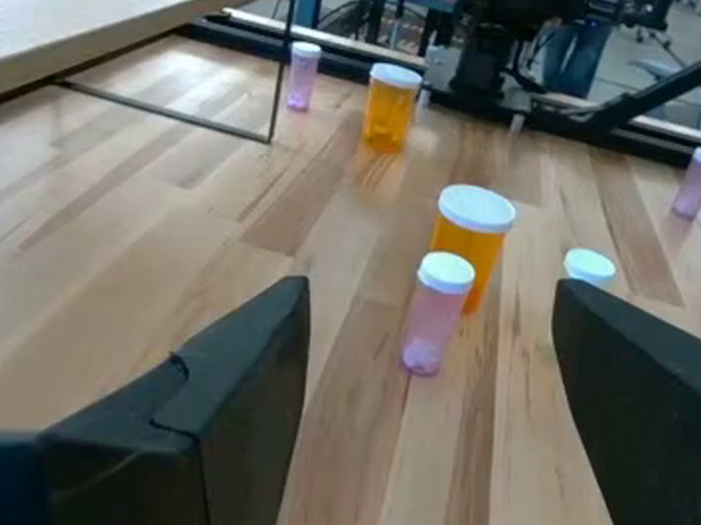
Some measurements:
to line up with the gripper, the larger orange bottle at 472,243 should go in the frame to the left.
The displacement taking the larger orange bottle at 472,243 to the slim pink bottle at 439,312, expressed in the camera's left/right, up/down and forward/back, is 2.1cm left, 3.2cm down and 3.3cm back.
